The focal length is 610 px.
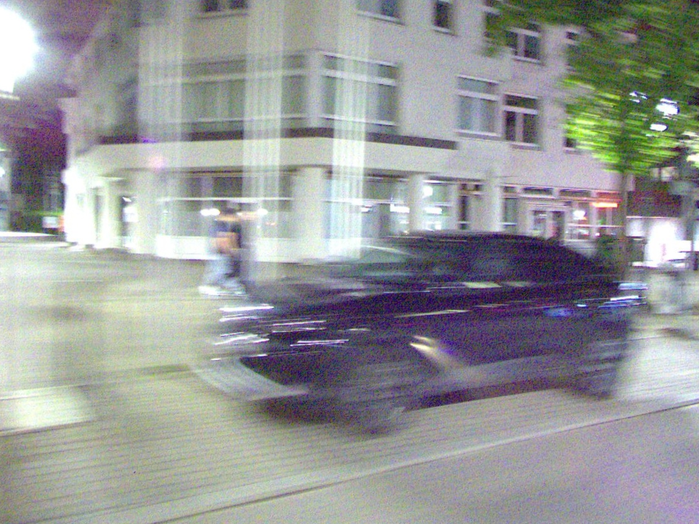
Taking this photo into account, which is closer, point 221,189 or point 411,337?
point 411,337

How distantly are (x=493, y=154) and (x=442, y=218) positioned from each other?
3.35 metres

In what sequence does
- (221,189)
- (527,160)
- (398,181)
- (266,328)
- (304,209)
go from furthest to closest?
(527,160) > (398,181) > (221,189) > (304,209) > (266,328)

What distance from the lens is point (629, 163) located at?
10.3 metres

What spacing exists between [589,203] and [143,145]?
2198cm

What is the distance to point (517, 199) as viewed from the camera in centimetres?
2877

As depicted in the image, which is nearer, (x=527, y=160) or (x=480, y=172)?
(x=480, y=172)

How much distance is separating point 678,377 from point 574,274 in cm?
218

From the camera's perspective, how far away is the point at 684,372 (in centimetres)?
740

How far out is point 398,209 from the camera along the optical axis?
25579mm

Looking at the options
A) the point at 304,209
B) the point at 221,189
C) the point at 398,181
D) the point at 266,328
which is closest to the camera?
the point at 266,328

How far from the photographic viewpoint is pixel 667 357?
8.24 meters

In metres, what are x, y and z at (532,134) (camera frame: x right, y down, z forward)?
(8.51, -5.74, 29.42)

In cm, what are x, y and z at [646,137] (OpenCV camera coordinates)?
(466, -190, 1009)

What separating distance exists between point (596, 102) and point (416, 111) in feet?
44.1

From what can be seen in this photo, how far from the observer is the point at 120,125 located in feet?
73.2

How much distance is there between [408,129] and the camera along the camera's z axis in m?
23.4

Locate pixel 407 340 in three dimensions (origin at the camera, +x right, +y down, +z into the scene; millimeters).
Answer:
(438, 577, 4818)

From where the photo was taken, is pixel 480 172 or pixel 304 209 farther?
pixel 480 172

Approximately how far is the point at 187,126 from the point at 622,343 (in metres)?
19.6

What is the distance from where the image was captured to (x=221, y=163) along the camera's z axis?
2131cm

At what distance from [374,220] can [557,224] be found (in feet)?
31.4

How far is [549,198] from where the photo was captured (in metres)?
29.6
